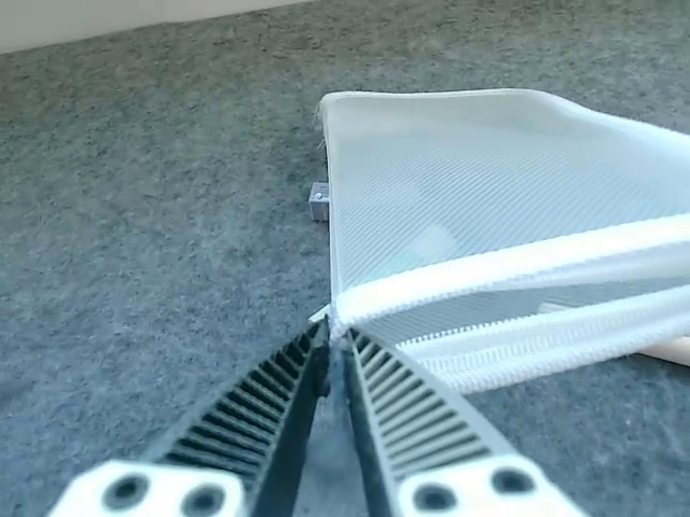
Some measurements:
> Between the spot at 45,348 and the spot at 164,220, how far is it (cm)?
9.1
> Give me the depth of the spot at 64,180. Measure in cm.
31.4
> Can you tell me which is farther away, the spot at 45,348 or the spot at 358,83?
spot at 358,83
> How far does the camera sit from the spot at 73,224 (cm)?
29.0
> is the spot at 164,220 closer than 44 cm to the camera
yes
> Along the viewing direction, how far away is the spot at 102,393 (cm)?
22.4
